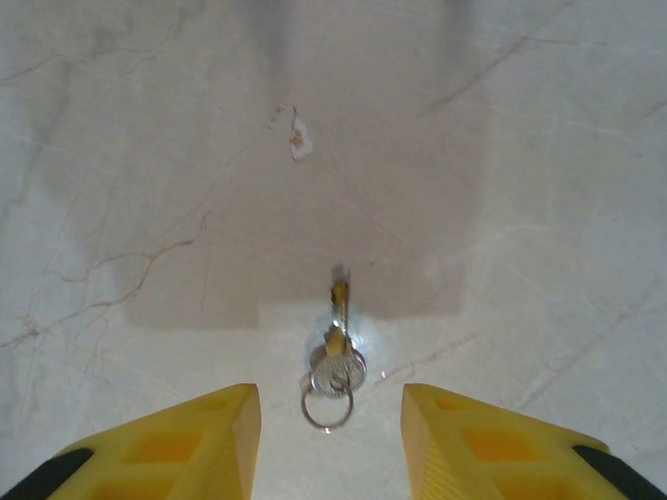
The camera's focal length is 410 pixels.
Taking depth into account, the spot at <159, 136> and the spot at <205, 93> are 15 millimeters apart.
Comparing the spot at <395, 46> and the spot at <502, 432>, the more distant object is the spot at <395, 46>.
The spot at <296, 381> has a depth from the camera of 118 millimeters.
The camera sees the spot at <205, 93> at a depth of 94 millimeters.
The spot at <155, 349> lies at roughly 113 millimeters from the camera.
